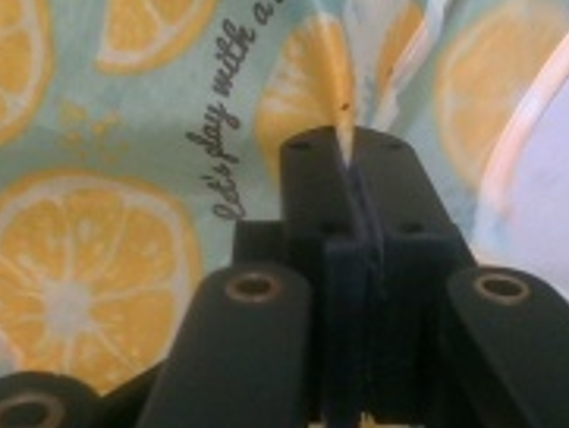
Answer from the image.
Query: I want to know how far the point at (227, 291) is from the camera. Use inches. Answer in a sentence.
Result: It's about 3.2 inches away.
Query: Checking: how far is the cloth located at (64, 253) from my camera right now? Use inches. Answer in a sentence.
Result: The cloth located at (64, 253) sits about 5.4 inches away.
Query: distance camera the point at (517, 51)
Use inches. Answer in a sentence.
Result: That's 6.8 inches.
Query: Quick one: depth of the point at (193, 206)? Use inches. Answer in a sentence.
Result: The point at (193, 206) sits about 5.5 inches away.
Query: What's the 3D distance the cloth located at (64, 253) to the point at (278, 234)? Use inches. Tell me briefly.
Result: approx 2.3 inches
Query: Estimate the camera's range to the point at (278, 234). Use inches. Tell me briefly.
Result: 3.9 inches from the camera.
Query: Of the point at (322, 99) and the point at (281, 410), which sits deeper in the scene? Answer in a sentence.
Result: The point at (322, 99), it's more distant.
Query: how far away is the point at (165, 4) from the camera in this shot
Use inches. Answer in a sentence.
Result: That's 5.3 inches.
